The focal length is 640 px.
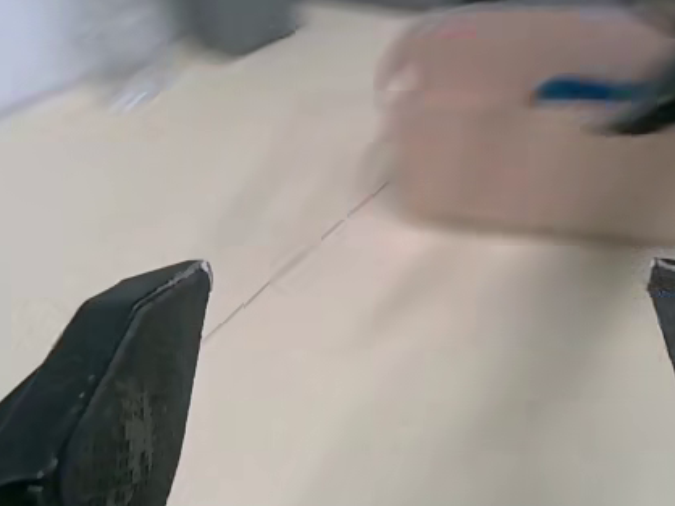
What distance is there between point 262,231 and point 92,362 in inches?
14.64

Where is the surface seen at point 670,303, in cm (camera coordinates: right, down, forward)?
(4.9, 0.7, 9.3)

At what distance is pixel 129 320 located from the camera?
0.073 metres

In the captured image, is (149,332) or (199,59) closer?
(149,332)

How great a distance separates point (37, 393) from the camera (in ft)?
0.210

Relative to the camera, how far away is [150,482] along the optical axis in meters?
0.076

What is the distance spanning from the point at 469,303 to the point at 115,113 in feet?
1.334

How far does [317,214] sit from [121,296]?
1.211ft

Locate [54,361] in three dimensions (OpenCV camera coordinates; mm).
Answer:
(-29, 11, 68)

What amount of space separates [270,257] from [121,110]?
291 mm

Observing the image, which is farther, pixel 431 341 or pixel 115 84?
pixel 115 84

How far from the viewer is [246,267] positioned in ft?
1.340

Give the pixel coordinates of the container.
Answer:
(567, 147)

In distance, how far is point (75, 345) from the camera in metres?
0.070

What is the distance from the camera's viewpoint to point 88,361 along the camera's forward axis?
67 millimetres

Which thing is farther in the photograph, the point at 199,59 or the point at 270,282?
the point at 199,59

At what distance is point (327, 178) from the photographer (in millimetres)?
481

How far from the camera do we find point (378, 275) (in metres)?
0.390
